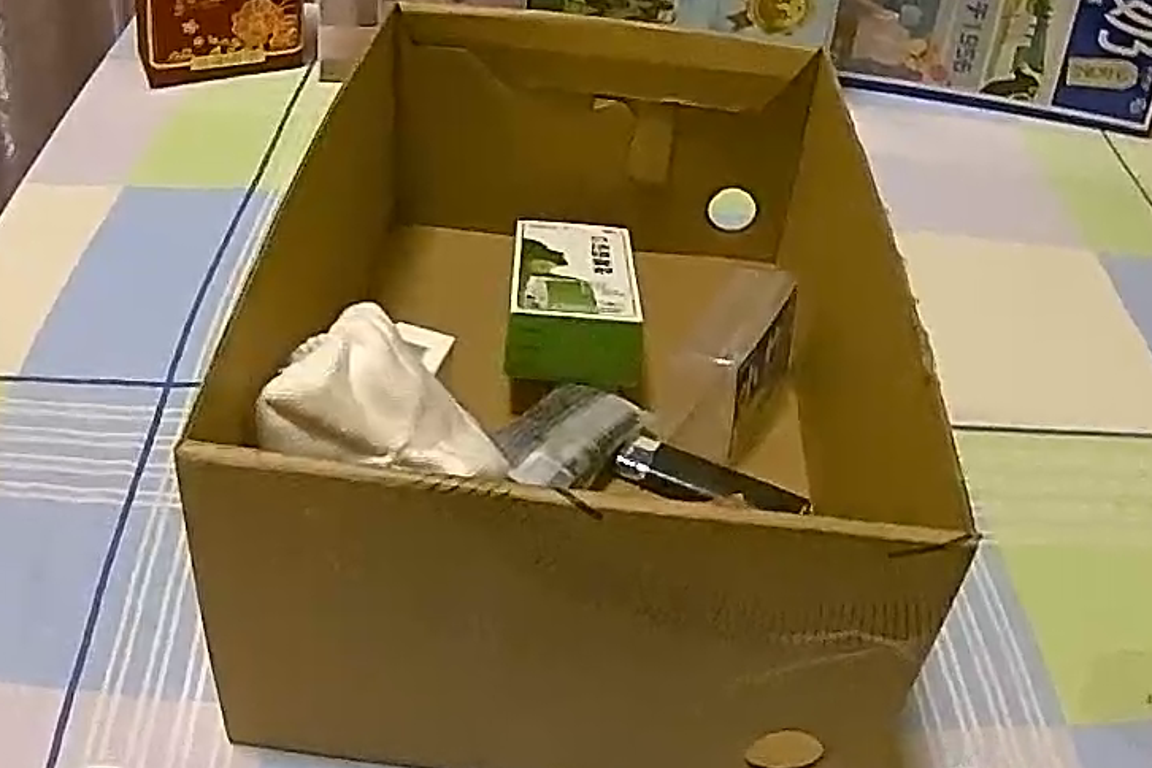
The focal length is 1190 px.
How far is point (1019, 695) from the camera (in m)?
0.42
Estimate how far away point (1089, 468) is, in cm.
52.4
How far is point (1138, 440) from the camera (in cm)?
54.2
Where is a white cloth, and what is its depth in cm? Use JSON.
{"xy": [356, 394], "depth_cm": 37.5}
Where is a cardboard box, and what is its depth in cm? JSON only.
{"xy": [603, 637], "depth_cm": 32.7}
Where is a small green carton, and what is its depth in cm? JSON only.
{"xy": [576, 300], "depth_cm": 49.5}
